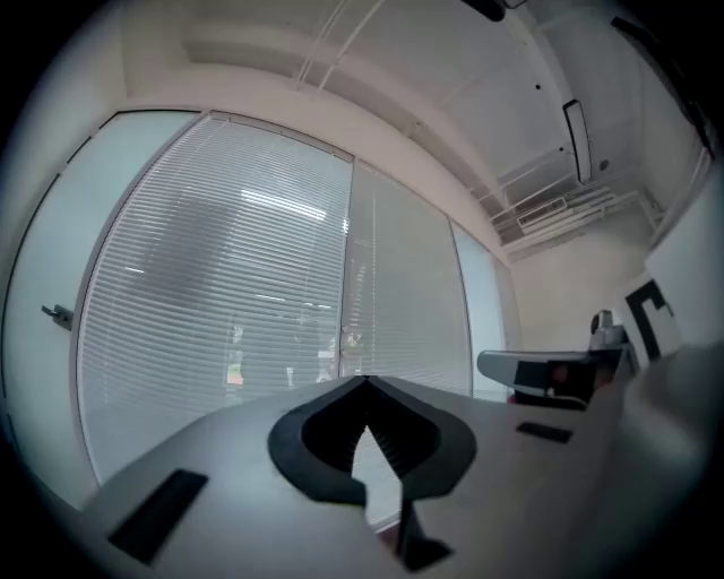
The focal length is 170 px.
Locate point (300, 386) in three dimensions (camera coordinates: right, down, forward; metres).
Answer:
(-0.241, 0.370, 0.586)

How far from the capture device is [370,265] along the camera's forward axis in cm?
92.5

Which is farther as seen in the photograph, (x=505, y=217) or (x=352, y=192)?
(x=505, y=217)

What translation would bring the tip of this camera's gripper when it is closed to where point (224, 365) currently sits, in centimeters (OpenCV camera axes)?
(-48.8, 20.9, 35.8)

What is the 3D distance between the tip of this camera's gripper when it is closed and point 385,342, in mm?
780

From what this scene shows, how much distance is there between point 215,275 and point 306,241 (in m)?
0.406

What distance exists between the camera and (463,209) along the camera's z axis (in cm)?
202.2

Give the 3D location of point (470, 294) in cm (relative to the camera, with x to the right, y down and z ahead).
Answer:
(101.7, 4.1, 146.9)

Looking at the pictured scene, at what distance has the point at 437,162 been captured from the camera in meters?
2.107

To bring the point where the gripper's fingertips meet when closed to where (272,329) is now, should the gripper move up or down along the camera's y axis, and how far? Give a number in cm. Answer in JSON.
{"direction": "down", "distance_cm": 9.5}

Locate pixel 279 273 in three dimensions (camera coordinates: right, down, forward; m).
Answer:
(-0.341, -0.071, 0.659)

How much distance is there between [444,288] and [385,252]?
1.943ft

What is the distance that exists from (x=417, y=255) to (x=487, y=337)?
1.186 meters

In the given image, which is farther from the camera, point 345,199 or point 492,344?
point 492,344

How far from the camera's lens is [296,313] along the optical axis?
25.89 inches

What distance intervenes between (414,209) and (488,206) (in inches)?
101.66

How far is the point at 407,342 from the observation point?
0.933m

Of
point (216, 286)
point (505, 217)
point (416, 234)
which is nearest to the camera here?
point (216, 286)

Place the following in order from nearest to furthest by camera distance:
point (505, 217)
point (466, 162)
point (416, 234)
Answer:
point (416, 234) → point (466, 162) → point (505, 217)

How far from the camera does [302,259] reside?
0.725 m

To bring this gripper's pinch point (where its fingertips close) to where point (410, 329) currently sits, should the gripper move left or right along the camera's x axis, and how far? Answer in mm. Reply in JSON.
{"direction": "right", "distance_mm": 266}

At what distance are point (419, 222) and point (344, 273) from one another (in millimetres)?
878

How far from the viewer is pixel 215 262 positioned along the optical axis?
1.732 ft

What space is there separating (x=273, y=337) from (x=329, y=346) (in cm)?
23.2

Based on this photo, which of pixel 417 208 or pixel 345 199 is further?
pixel 417 208

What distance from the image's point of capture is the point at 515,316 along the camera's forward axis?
226.9cm

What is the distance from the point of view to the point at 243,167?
652mm
